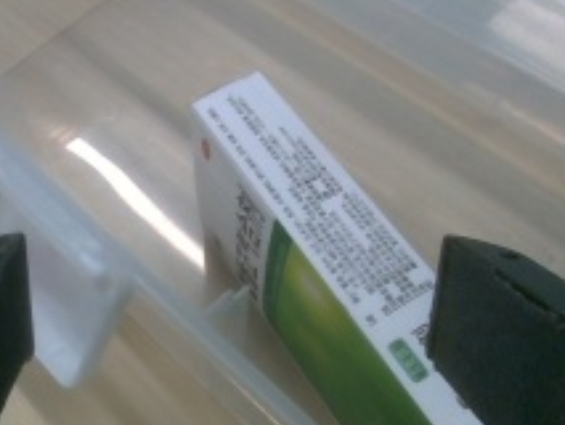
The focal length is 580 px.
How far from the camera would you say the spot at pixel (253,120) is? No need to be exact. -> Roughly 19 centimetres
From the camera's point of view, how much farther is the spot at pixel (404,155) than the spot at pixel (86,290)? No need to be exact. -> Roughly 14 centimetres
What is the depth value of the spot at pixel (62,245)? No need to be exact. -> Roughly 16 centimetres
From where this photo was taken, how far away is the spot at pixel (229,51)? No need to be exact. -> Roughly 33 centimetres
What distance is the spot at pixel (46,160) from the camera at? No need to be exact. -> Roughly 29 centimetres
What's the camera depth reading for the spot at pixel (46,227)? No need to be exact. -> Roughly 16 centimetres
